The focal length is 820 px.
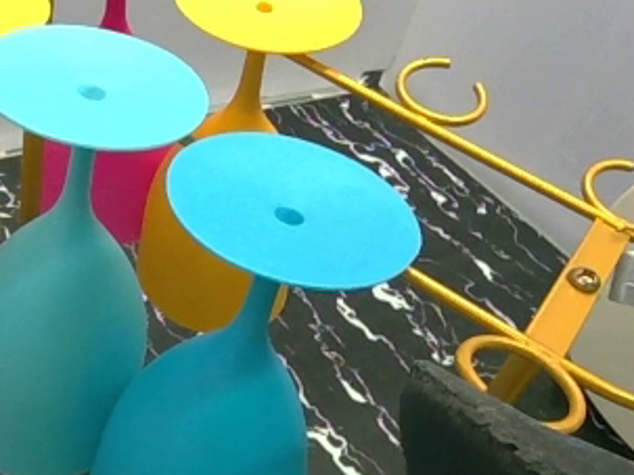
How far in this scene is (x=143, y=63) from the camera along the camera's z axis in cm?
27.6

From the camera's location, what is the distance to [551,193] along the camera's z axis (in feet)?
0.979

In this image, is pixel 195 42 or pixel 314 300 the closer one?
pixel 314 300

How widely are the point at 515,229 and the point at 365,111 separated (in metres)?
0.227

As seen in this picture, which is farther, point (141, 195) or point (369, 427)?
point (369, 427)

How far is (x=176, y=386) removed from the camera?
270 mm

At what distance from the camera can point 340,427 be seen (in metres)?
0.623

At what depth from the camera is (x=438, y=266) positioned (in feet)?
2.674

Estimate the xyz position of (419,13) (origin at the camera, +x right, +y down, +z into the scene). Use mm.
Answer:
(121, -273, 1051)

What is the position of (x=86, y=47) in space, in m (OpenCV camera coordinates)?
(-0.078, -0.065, 0.272)

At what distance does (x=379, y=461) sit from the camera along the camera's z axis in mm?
612

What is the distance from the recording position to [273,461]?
0.274 metres

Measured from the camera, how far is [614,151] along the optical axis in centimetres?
89.5

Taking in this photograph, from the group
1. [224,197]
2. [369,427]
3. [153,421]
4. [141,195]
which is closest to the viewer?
[224,197]

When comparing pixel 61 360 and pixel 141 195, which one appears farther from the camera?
pixel 141 195

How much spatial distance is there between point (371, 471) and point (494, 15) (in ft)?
1.890

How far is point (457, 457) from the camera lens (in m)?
0.122

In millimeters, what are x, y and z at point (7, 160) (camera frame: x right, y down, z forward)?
(-290, -74, 740)

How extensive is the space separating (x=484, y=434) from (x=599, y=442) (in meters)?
0.638

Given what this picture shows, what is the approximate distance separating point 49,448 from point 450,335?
0.492 metres

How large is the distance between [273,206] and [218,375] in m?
0.061

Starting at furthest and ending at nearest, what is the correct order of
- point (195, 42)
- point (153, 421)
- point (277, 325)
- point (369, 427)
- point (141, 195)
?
point (195, 42)
point (277, 325)
point (369, 427)
point (141, 195)
point (153, 421)

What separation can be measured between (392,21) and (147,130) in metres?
0.849
